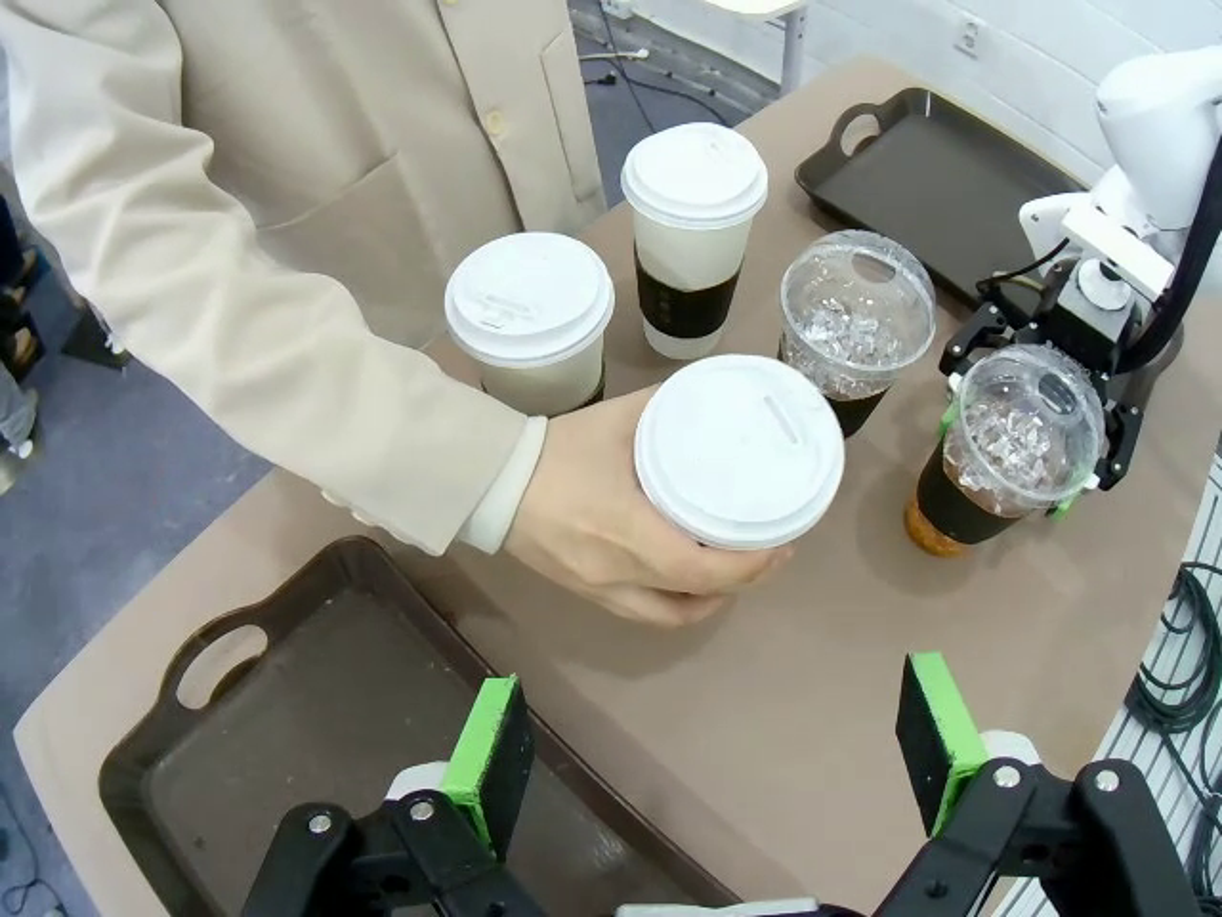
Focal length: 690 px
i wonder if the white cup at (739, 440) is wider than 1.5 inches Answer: Yep.
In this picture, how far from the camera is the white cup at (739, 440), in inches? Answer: Roughly 11.9 inches.
